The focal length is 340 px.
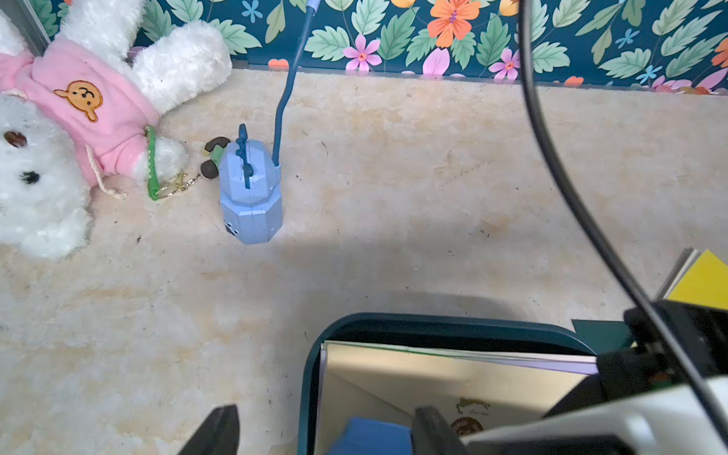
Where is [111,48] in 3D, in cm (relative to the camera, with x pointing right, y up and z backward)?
(-27.9, 18.4, -34.9)

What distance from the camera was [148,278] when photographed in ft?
1.036

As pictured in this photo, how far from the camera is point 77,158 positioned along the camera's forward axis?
0.307 m

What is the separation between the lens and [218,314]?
31.1 centimetres

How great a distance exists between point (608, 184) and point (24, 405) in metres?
0.680

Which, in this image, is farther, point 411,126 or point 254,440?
point 411,126

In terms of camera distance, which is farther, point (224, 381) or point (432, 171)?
point (432, 171)

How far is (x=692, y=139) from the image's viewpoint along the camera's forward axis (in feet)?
1.913

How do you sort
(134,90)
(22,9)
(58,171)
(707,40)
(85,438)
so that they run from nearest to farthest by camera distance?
(85,438)
(58,171)
(134,90)
(22,9)
(707,40)

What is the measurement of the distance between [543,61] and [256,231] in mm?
534

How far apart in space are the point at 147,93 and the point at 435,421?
16.68 inches

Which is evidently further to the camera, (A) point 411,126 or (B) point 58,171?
(A) point 411,126

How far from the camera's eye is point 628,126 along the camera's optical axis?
22.51 inches

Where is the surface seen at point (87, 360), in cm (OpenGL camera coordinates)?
(-24.0, -10.8, -27.1)

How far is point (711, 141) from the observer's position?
589 millimetres

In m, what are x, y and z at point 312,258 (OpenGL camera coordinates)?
(-0.057, -0.031, -0.358)

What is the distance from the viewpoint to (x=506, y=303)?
0.373 m

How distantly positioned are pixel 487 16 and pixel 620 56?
0.248 metres

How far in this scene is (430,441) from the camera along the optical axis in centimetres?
8.1

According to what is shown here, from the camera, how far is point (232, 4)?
454mm

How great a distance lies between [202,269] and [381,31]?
0.409 m

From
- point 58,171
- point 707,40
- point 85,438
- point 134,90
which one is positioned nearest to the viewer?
point 85,438

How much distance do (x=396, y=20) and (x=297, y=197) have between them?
0.300 meters
